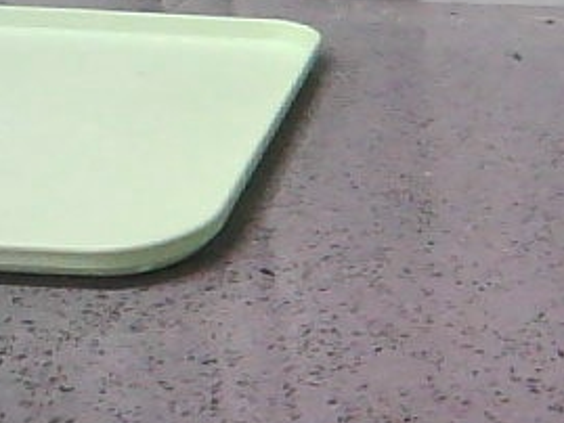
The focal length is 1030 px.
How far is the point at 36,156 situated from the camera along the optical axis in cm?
42.0

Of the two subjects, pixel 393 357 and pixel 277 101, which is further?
pixel 277 101

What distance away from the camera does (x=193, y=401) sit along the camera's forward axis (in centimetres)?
27.0

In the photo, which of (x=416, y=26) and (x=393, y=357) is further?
(x=416, y=26)

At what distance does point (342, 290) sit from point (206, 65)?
23.0 cm

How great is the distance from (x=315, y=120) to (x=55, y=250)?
0.16 meters

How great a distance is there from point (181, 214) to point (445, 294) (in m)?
0.10

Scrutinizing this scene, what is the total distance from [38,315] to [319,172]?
0.13m

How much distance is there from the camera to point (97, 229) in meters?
0.36

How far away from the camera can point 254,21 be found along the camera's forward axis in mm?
548

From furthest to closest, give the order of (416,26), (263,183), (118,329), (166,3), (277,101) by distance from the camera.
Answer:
1. (166,3)
2. (416,26)
3. (277,101)
4. (263,183)
5. (118,329)

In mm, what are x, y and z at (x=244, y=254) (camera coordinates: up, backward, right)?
(-14, -342, -12)

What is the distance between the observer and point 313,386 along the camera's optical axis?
0.27 metres

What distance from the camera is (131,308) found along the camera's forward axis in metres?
0.31

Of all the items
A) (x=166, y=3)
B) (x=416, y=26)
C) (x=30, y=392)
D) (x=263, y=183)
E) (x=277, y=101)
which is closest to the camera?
(x=30, y=392)

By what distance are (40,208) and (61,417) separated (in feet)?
0.40

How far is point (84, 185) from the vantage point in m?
0.39

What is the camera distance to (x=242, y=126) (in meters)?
0.44

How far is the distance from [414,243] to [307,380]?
0.09 metres

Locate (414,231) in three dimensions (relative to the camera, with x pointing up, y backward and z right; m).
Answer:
(-0.007, -0.351, 0.045)

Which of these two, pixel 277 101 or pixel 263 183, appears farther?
pixel 277 101

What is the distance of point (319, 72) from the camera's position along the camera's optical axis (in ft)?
1.69

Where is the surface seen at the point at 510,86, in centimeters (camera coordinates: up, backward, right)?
(6.0, -48.8, 10.9)
